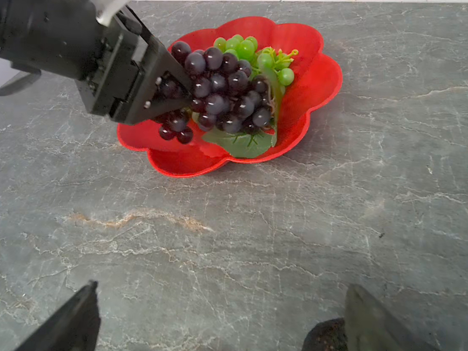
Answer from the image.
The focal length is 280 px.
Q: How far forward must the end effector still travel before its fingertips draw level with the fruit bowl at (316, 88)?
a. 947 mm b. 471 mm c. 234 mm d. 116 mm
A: c
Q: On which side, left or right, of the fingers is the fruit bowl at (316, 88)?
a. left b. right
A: b
